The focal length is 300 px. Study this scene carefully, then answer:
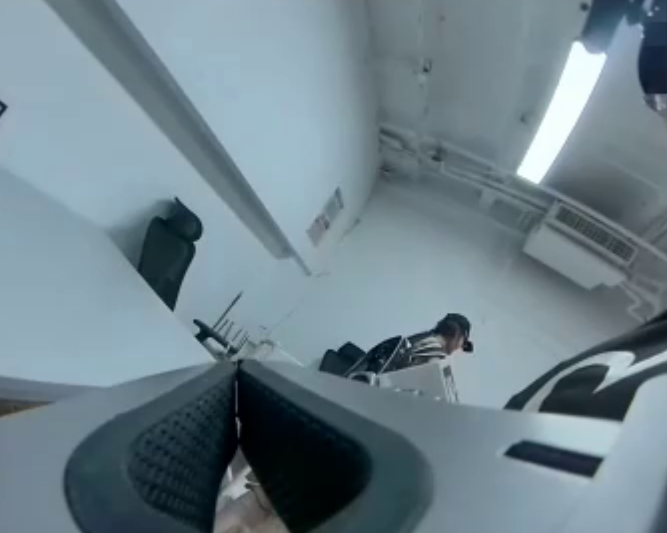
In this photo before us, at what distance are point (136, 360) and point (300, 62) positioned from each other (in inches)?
66.63

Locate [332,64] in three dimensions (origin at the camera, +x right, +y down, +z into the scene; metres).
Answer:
(0.061, -1.303, 1.750)

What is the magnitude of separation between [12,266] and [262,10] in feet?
4.778

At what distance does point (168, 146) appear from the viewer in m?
1.192

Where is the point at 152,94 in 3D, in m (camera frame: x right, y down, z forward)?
(-0.731, -0.734, 0.985)

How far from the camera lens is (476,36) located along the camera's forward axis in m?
1.784

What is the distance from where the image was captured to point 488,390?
109.04 inches

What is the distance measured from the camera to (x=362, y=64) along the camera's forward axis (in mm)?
2068

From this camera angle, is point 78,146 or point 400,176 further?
point 400,176

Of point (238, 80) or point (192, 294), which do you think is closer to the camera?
point (238, 80)

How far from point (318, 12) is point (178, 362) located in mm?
1881

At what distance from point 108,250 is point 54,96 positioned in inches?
24.68

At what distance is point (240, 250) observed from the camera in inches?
84.33

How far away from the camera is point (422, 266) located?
319.7 cm

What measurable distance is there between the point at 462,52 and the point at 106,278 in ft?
8.516

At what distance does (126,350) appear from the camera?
0.489m

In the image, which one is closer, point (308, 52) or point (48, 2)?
point (48, 2)

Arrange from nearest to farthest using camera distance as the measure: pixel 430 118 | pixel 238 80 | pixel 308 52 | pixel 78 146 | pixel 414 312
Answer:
pixel 78 146 < pixel 238 80 < pixel 308 52 < pixel 430 118 < pixel 414 312

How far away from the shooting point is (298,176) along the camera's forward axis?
6.707ft

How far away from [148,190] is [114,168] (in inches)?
8.74

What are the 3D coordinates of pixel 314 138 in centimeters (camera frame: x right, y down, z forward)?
(-10.1, -87.8, 198.4)

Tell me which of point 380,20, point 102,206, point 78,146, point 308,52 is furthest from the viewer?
point 380,20

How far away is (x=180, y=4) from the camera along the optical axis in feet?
2.502
